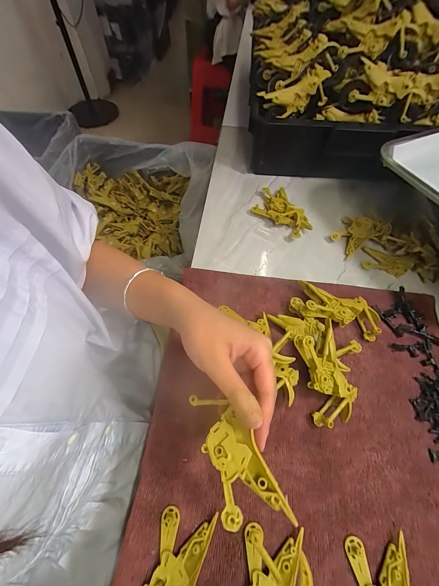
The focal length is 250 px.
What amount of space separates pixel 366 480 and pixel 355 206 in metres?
0.390

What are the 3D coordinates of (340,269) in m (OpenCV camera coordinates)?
(0.179, -0.034, 0.365)

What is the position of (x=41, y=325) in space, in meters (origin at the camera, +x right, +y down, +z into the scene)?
(-0.126, 0.023, 0.175)

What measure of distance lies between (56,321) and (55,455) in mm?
108

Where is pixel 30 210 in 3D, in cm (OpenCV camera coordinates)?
(-14.4, -6.2, 18.8)

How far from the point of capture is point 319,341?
276 millimetres

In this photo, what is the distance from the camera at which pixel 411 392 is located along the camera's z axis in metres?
0.277

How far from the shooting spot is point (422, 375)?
28.6 centimetres

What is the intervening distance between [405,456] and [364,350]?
108mm

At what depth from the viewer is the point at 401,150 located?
1.114ft

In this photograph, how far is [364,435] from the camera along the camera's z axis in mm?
258

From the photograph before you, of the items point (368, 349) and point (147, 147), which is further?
point (147, 147)

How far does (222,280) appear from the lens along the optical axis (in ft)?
1.143

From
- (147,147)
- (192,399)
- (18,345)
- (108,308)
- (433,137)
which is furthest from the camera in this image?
(147,147)

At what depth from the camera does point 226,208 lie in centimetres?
42.6

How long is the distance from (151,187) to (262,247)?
0.486 metres

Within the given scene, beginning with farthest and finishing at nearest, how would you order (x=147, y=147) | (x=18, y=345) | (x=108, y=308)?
(x=147, y=147) > (x=108, y=308) > (x=18, y=345)

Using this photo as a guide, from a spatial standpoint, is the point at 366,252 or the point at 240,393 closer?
the point at 240,393

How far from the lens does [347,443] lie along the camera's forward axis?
255 millimetres

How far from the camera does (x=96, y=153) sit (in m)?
0.706

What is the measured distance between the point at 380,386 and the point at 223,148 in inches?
19.25

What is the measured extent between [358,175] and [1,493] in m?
0.584

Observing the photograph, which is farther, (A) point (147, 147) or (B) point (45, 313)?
(A) point (147, 147)
